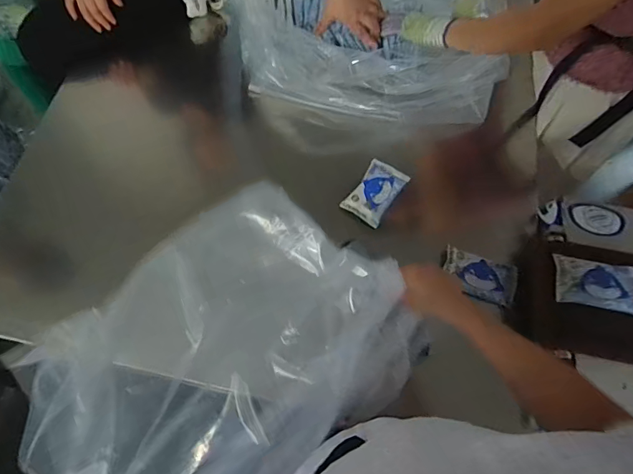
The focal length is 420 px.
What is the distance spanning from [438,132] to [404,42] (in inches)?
8.94

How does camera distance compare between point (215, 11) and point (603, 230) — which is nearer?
point (603, 230)

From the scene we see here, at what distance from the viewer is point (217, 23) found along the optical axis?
1128mm

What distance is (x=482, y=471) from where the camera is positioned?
25.7 centimetres

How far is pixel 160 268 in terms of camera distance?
0.677 m

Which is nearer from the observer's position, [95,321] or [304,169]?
[95,321]

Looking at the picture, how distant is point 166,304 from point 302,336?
0.249 meters

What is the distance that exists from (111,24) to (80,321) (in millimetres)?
731

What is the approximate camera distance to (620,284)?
0.794 m

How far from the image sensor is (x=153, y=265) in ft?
2.232

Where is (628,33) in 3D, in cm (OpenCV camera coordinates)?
(55.4, -36.5, 81.0)

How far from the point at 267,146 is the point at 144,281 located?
48.1 cm

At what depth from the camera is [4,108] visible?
1.731 metres

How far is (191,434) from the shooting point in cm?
56.1

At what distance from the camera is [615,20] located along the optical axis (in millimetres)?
797

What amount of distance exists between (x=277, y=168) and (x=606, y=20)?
0.690m

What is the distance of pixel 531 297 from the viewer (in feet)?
2.824

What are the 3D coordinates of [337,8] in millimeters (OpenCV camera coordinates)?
(45, -518, 969)

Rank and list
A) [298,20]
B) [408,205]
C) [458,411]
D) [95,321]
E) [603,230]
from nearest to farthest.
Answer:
1. [95,321]
2. [458,411]
3. [603,230]
4. [298,20]
5. [408,205]

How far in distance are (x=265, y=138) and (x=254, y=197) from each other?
37.0cm

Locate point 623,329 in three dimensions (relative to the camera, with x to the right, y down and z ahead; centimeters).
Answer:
(52.9, 16.1, 78.2)

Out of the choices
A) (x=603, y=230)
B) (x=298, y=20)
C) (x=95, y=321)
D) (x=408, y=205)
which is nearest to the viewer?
(x=95, y=321)

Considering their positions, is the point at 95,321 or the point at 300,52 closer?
the point at 95,321
